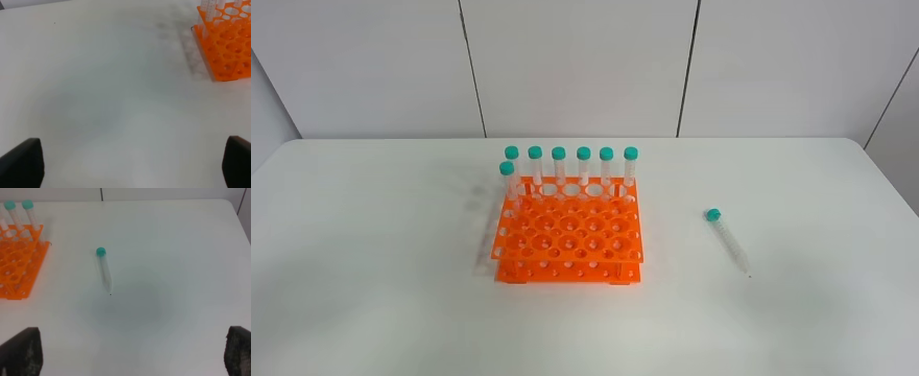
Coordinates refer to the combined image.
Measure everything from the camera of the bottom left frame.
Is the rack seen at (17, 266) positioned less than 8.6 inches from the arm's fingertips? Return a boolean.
false
